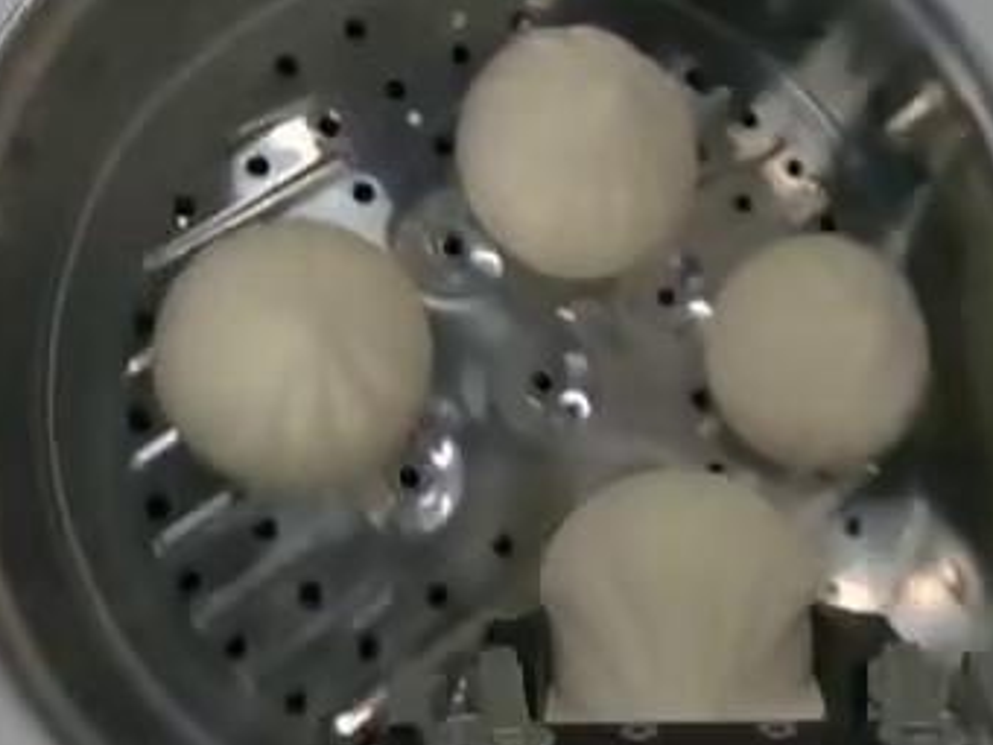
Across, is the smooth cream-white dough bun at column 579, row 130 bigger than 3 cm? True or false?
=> True
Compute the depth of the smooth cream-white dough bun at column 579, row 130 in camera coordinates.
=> About 27 cm
